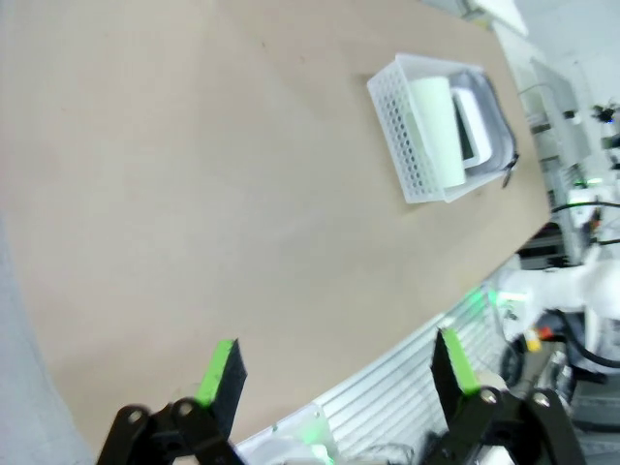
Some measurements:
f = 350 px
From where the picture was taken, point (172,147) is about 32.6 centimetres away.
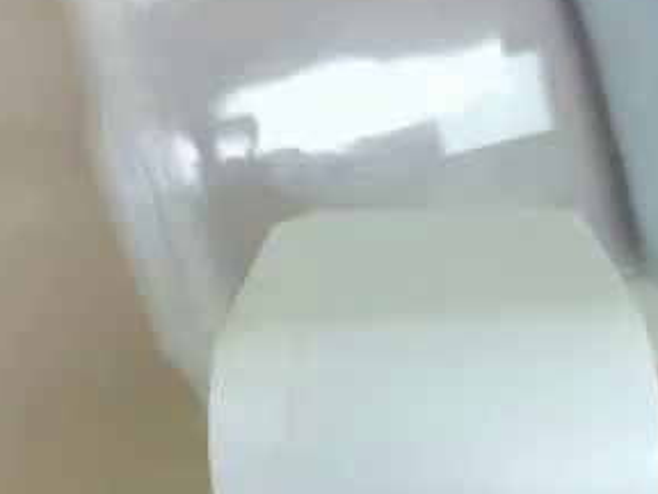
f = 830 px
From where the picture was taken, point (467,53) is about 35.3 centimetres away.
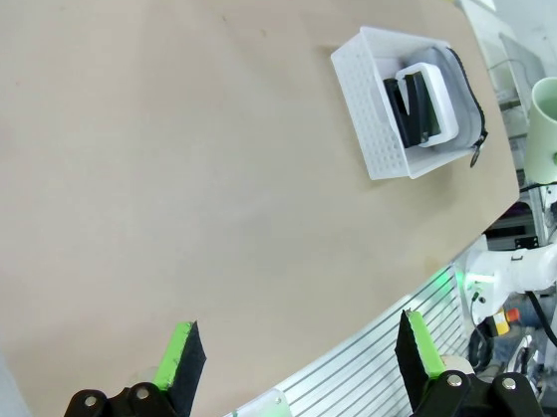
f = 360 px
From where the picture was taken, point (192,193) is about 35.4 centimetres away.
